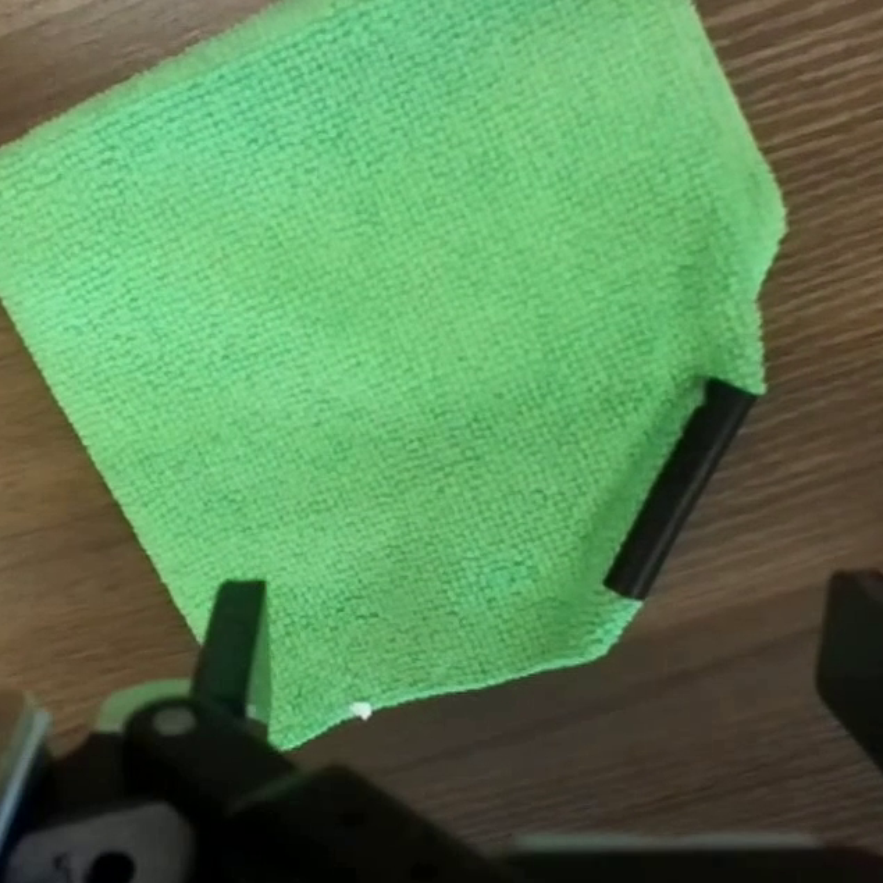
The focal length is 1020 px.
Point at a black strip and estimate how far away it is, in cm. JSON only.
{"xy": [680, 485], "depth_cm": 23.0}
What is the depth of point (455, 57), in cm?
21.0
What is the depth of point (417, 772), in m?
0.272
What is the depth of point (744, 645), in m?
0.254
